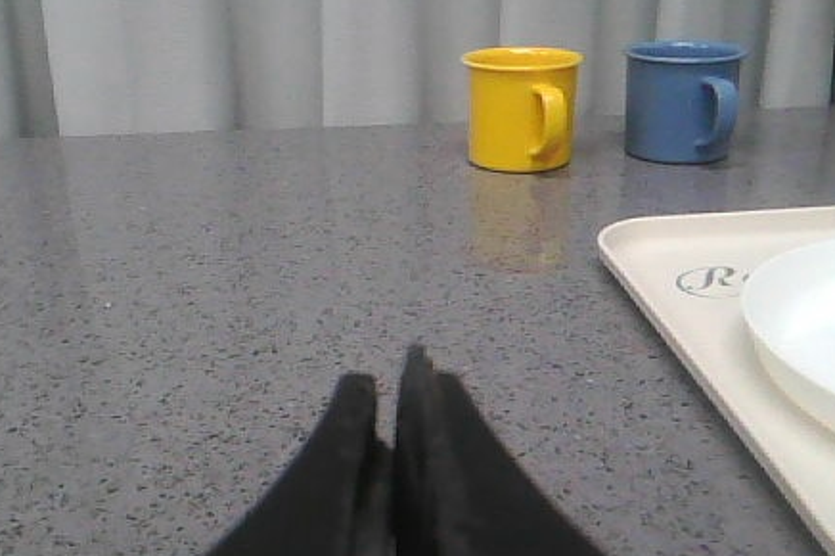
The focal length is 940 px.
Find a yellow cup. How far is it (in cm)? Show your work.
Position in the image: (523, 87)
Opposite edges: (470, 110), (573, 110)
Apparent size = 573 - 470 = 103 px
Real size: about 6.7 cm
Depth = focal length * real size / apparent size = 940 * 6.7 / 103 = 61.1 cm
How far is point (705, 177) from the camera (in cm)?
57.8
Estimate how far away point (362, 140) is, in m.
0.695
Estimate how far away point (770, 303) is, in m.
0.373
